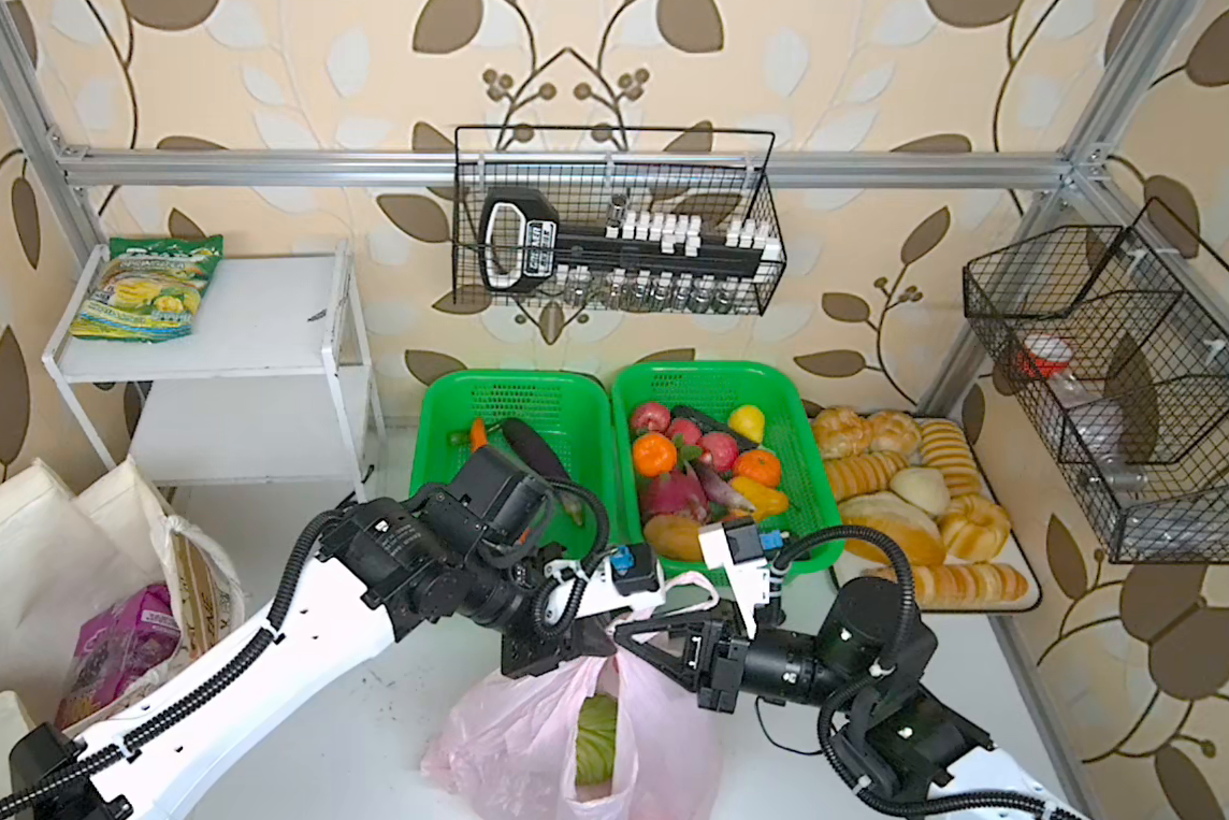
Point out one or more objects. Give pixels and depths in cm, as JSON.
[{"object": "yellow-green snack packet", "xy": [148, 290], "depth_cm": 85.4}, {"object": "magenta snack bag", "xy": [140, 630], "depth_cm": 83.8}, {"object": "red-capped bottle", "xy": [1046, 357], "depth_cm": 82.1}, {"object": "white two-tier shelf", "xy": [272, 378], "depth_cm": 82.5}]
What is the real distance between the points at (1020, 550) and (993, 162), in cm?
49.1
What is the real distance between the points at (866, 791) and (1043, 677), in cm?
59.8
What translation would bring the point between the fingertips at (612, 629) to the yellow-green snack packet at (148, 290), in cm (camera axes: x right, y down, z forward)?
-47.4, -33.5, 18.9
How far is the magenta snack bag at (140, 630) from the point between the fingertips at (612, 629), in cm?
50.7
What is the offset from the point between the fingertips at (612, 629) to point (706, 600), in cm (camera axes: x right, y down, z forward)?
7.4, -2.7, -1.9
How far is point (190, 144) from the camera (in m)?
0.933
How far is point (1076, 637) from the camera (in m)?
0.960
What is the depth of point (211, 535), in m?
0.786
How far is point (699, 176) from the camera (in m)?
0.921
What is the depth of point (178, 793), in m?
0.416
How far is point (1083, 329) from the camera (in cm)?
88.7
